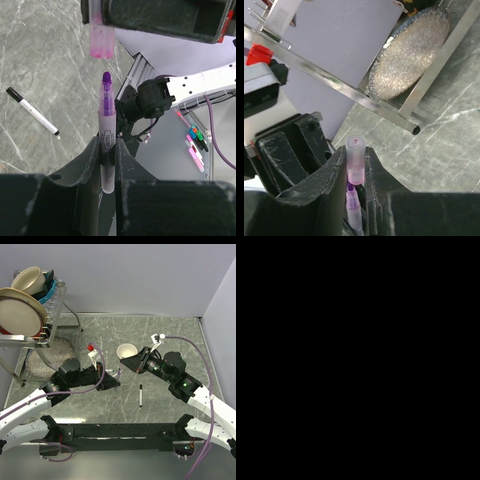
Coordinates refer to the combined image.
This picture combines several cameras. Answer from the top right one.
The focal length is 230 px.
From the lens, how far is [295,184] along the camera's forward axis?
0.638 feet

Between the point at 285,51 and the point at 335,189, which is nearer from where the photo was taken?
the point at 335,189

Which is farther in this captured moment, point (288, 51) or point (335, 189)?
point (288, 51)

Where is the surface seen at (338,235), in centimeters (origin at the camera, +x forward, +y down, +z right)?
(9.5, 5.0, -1.0)

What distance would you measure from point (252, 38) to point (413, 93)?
315 mm

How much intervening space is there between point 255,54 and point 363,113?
53.4 cm

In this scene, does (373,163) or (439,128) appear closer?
(373,163)

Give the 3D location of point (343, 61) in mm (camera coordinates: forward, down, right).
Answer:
(762, -190, -63)

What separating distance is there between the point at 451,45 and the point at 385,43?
272 millimetres

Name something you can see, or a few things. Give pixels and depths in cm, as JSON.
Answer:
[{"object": "translucent pink-purple cap", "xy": [355, 163], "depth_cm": 14.1}]

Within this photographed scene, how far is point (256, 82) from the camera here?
17.5cm

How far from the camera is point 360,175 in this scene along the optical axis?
14.9 centimetres

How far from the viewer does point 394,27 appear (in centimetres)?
69.8

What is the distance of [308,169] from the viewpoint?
22.1cm

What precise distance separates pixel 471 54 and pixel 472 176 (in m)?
0.266

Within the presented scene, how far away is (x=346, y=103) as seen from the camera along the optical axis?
816mm

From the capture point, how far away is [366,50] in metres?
0.780

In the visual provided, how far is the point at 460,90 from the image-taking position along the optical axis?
1.556 ft
